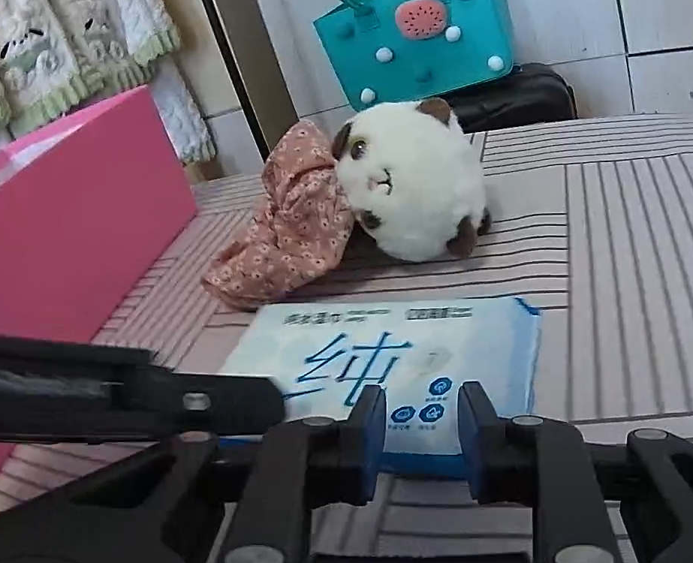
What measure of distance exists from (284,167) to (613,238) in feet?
0.587

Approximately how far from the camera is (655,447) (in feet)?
0.248

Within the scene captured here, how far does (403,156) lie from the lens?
23.7cm

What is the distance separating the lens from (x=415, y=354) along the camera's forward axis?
0.189 meters

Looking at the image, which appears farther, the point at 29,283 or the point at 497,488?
the point at 29,283

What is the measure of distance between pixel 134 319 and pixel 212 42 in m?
1.119

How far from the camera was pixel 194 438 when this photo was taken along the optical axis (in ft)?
0.308

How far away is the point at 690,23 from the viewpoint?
0.845 m

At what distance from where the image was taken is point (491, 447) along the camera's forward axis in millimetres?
91

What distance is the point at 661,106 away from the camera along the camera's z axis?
0.964 meters

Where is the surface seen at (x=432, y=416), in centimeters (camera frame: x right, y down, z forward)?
(2.5, 4.0, 16.3)

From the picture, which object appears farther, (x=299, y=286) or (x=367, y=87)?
(x=367, y=87)

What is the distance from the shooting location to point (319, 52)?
1094mm

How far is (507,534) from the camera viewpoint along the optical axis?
0.142 m

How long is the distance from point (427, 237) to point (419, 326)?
0.057m

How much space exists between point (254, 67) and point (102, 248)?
1.077 meters

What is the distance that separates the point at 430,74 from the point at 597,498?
0.914 m

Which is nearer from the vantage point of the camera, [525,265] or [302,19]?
[525,265]

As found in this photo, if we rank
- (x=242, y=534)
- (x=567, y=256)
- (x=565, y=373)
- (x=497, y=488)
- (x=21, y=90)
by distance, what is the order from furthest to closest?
(x=21, y=90)
(x=567, y=256)
(x=565, y=373)
(x=497, y=488)
(x=242, y=534)

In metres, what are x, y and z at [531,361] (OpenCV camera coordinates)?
(0.063, 0.028, 0.186)

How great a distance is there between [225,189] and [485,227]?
0.256 m

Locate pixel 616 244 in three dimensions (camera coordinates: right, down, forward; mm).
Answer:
(124, -17, 236)

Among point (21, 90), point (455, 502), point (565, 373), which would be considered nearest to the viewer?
point (455, 502)
